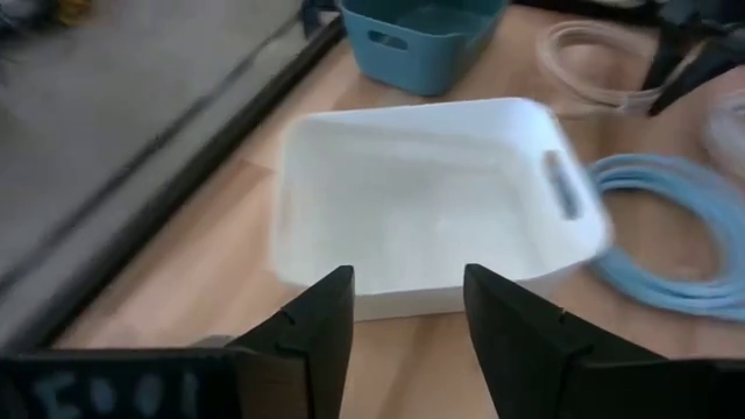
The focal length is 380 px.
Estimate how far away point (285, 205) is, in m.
0.247
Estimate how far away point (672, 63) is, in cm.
31.7
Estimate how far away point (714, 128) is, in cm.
35.9
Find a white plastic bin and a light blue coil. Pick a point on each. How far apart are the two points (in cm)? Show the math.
White plastic bin: at (431, 187), depth ≈ 32.9 cm
Light blue coil: at (664, 175), depth ≈ 31.4 cm
Gap across the image ≈ 19.4 cm
Depth gap = 32.9 − 31.4 = 1.5 cm
Distance = √(gap across the image² + depth gap²) = √(19.4² + 1.5²) = 19.5 cm
